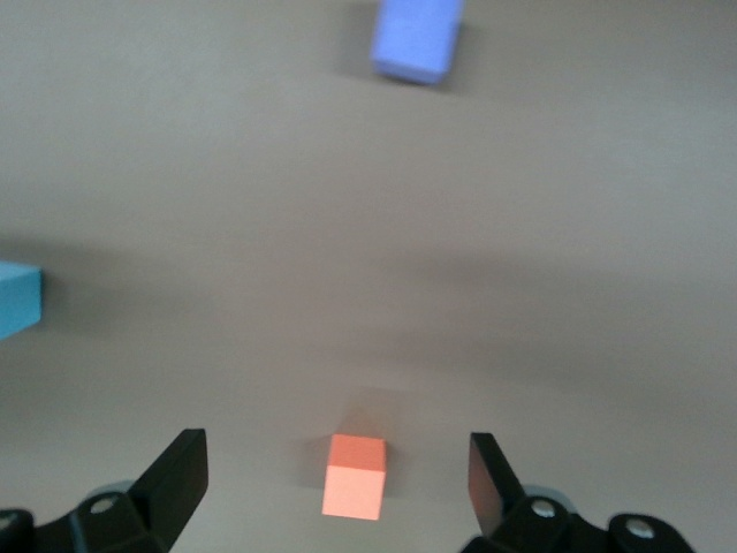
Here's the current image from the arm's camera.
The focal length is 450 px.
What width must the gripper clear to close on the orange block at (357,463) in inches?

2.4

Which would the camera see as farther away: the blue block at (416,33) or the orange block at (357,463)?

orange block

